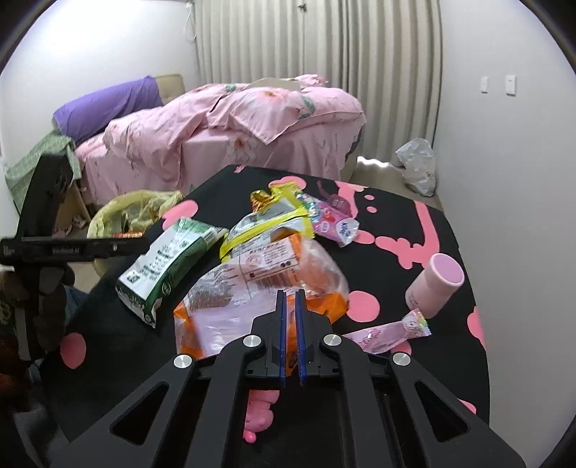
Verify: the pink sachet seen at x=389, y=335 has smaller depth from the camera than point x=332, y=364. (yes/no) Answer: No.
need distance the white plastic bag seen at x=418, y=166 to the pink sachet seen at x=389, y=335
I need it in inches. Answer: 66.7 in.
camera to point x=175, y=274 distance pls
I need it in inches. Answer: 9.2 in.
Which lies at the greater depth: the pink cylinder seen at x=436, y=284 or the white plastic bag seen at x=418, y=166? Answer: The white plastic bag.
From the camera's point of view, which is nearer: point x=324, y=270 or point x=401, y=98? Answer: Point x=324, y=270.
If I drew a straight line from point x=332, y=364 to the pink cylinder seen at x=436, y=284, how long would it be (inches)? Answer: 7.5 in.
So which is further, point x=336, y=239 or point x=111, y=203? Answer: Point x=111, y=203.
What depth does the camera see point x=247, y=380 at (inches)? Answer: 2.6 in.
